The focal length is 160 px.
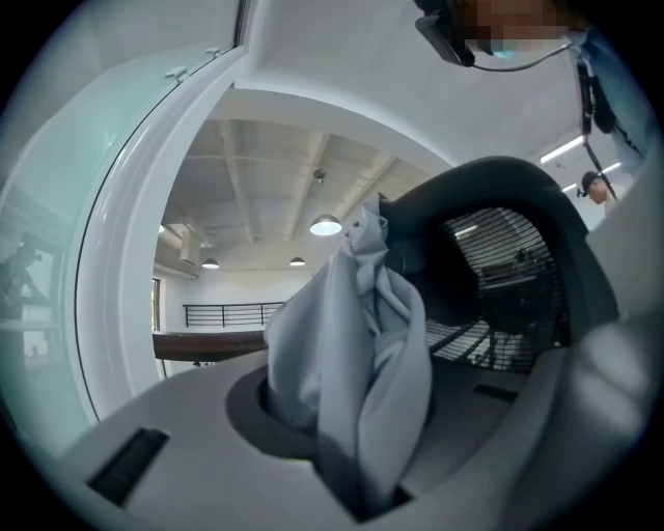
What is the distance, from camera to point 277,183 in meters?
3.08

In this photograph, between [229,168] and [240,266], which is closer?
[229,168]

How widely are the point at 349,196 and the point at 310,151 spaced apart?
1877 mm

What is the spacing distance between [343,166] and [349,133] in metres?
2.46

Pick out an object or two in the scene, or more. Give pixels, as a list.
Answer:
- garment [358,354]

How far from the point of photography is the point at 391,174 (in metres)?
3.25

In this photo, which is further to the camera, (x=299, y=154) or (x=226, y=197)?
(x=226, y=197)

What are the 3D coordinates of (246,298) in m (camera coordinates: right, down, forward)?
(-3.075, 1.180, 5.249)

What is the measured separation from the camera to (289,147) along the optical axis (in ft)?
7.53

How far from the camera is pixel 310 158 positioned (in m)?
2.54

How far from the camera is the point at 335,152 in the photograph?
263.5cm

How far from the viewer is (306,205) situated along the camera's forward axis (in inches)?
169.59

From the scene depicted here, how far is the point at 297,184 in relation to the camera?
3.24 metres

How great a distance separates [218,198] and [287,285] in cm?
392.9

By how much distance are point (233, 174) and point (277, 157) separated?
2.812ft

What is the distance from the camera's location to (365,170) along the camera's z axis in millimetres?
3180

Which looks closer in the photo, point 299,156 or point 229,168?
point 229,168

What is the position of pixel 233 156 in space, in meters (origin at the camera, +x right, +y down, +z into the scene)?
(-1.525, -1.738, 1.934)
